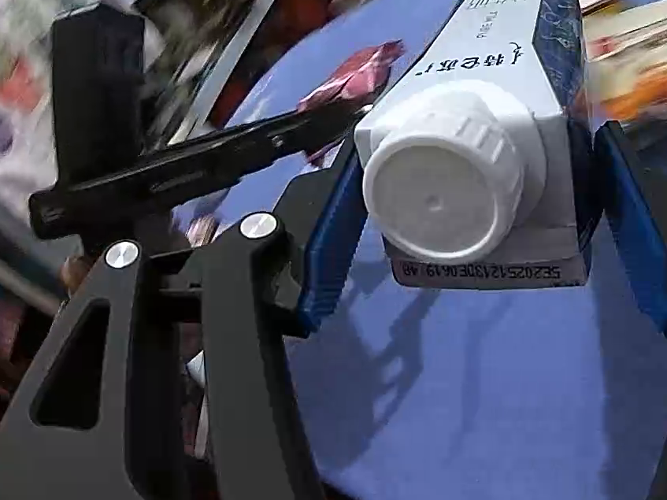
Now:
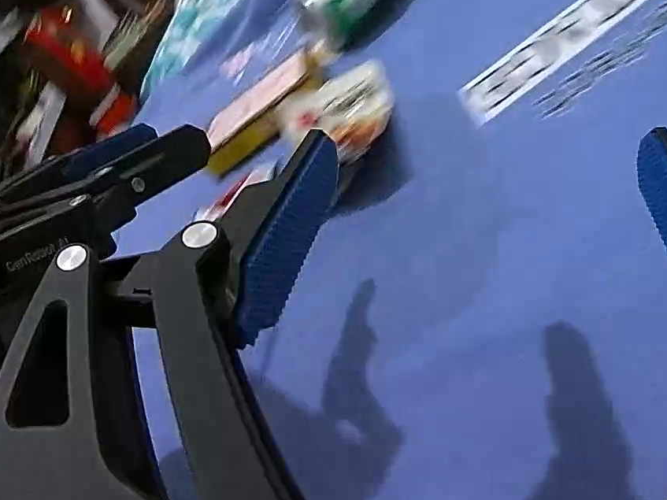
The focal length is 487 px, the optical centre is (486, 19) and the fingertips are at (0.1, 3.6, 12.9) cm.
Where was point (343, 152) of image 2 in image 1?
[656, 113]
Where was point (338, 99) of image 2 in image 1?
[644, 32]
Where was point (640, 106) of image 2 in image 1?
out of view
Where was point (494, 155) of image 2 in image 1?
out of view
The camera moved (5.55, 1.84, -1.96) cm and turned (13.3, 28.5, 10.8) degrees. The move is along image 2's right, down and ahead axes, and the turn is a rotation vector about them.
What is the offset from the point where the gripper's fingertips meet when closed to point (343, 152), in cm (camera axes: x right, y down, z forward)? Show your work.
Same point in image 1: (656, 113)
Lens distortion: too large to triangulate
Estimated depth ~ 22.9 cm
Right of the camera ~ -7.1 cm
Down from the camera ~ 6.6 cm
Offset = (right, down, depth) - fingertips = (-7.1, 6.6, 22.9) - (0.1, 3.6, 12.9) = (-7.2, 3.0, 10.0) cm
Between the fingers? no
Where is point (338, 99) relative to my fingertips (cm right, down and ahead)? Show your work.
Same point in image 1: (644, 32)
Lens distortion: too large to triangulate
Estimated depth ~ 31.5 cm
Right of the camera ~ -10.0 cm
Down from the camera ~ 5.4 cm
Offset = (right, down, depth) - fingertips = (-10.0, 5.4, 31.5) - (0.1, 3.6, 12.9) = (-10.1, 1.8, 18.6) cm
Between the fingers? no
